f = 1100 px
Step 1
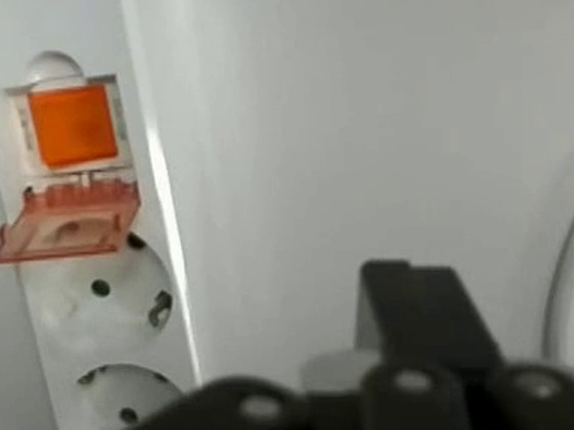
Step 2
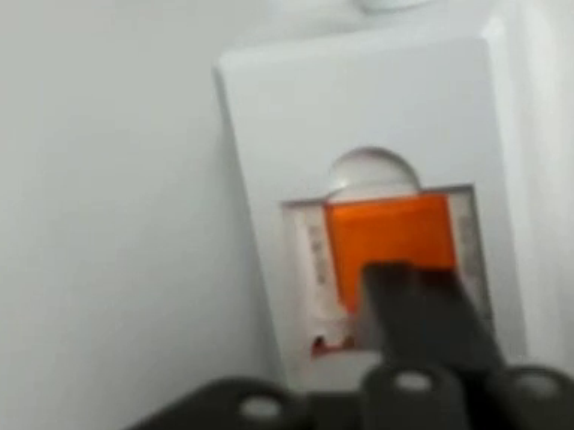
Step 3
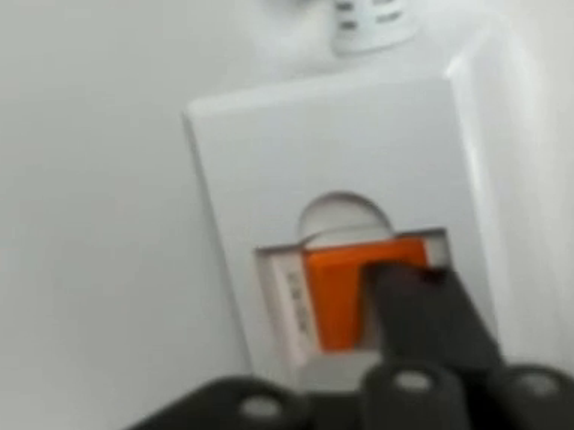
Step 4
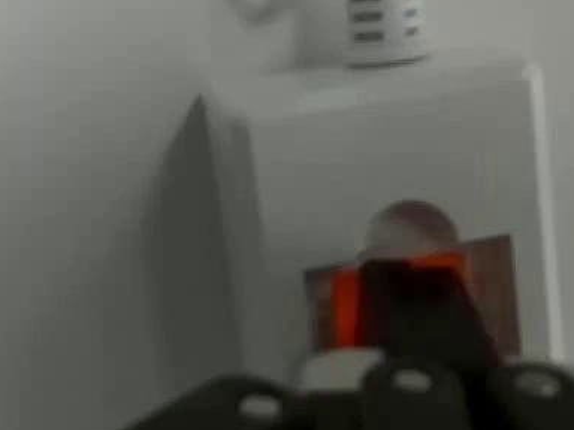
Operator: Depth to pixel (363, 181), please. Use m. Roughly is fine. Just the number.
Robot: 0.17
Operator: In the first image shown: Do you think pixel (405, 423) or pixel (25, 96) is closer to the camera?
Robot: pixel (405, 423)
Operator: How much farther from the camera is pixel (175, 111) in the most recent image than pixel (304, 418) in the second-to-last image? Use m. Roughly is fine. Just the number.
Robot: 0.07
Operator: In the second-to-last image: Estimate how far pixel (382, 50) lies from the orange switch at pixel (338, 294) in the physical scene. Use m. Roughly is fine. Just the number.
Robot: 0.04
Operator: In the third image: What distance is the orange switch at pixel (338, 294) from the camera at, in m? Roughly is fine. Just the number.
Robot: 0.18
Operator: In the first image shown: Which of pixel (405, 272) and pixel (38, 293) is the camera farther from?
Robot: pixel (38, 293)
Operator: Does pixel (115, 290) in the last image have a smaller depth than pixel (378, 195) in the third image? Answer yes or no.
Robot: no
